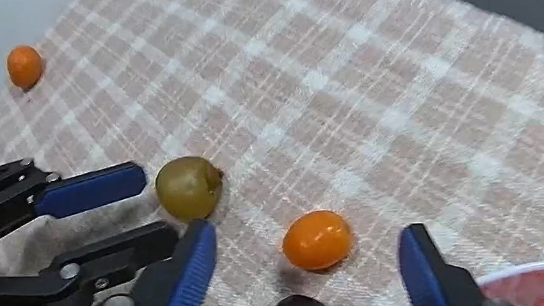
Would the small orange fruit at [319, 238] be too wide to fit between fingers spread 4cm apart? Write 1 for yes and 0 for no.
0
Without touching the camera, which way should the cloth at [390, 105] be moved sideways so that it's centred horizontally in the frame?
left
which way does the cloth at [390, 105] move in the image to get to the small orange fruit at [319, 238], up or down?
down
